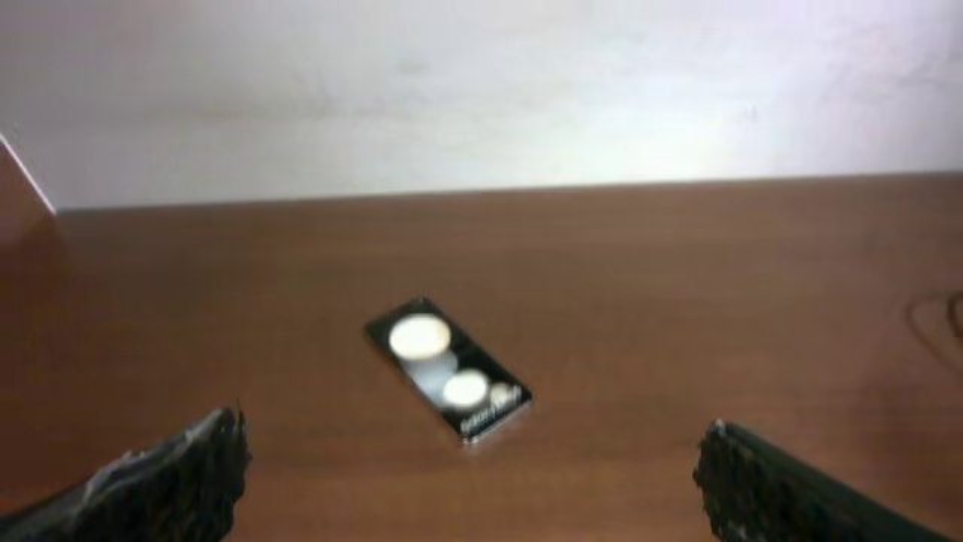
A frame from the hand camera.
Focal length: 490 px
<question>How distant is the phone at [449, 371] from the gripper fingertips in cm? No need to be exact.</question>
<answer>33</answer>
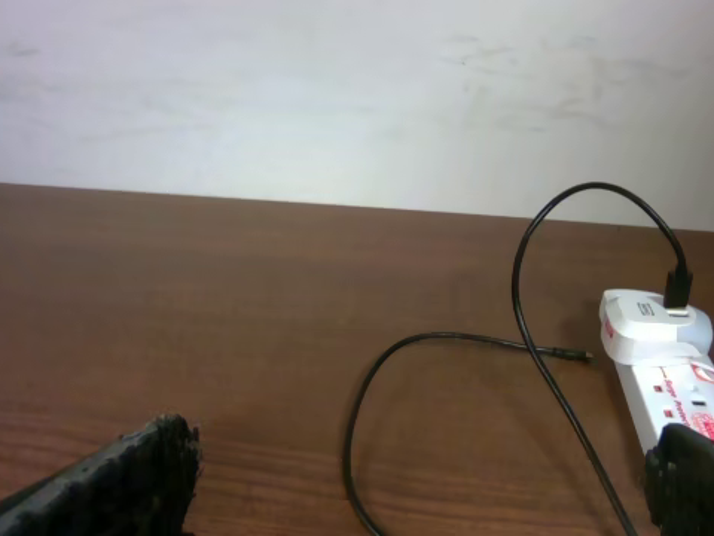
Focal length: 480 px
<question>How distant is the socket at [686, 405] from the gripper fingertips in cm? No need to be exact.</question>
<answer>27</answer>
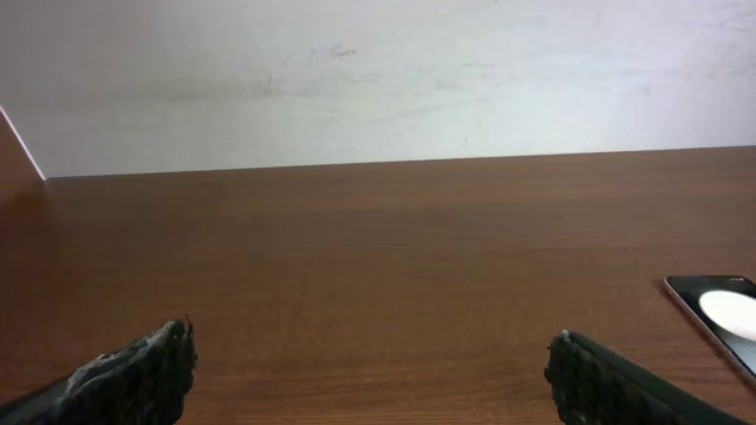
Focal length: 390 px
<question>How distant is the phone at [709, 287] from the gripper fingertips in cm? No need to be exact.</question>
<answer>38</answer>
